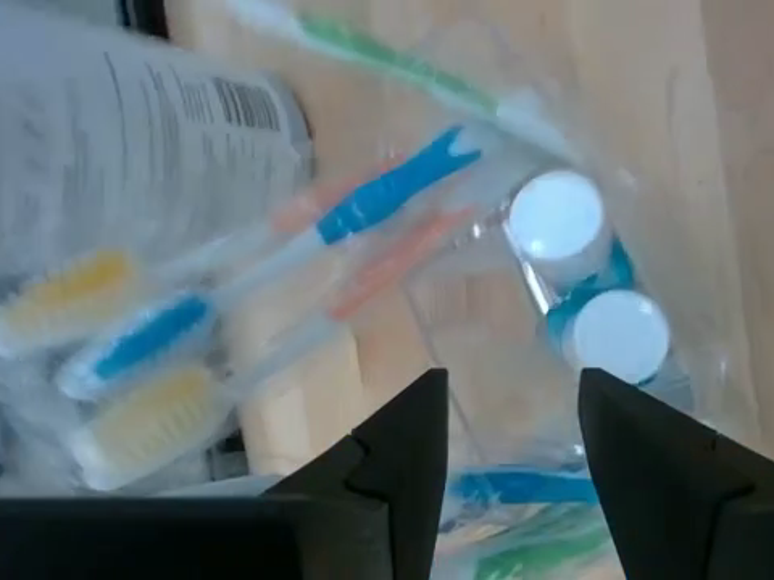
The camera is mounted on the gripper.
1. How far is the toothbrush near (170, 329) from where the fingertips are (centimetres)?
7.4 centimetres
